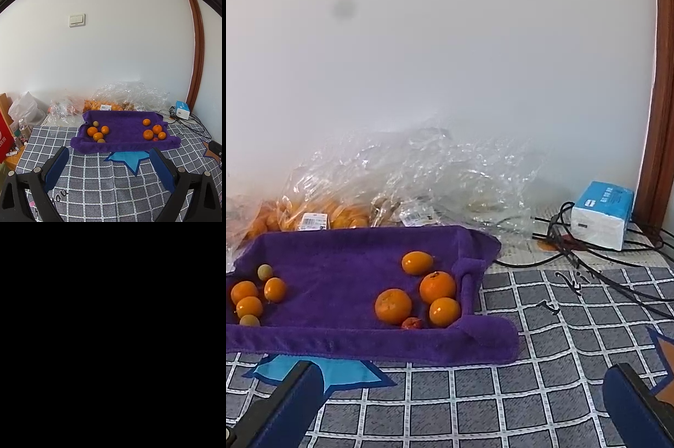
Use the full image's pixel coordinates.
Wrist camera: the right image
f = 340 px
[INFO] depth of point (241, 267) (millimetres): 416
[INFO] sensor-to-purple towel-lined tray @ (348, 342) distance (millimetres): 315
[INFO] the blue-white box @ (602, 214) z-depth (millimetres): 480
[INFO] estimated depth of point (444, 230) (millimetres): 484
[INFO] distance point (418, 236) to the purple towel-lined tray @ (348, 342) (millimetres): 207
[INFO] point (568, 333) z distance from camera (millimetres): 332
[INFO] est. distance point (241, 267) to point (239, 370) (millimetres): 162
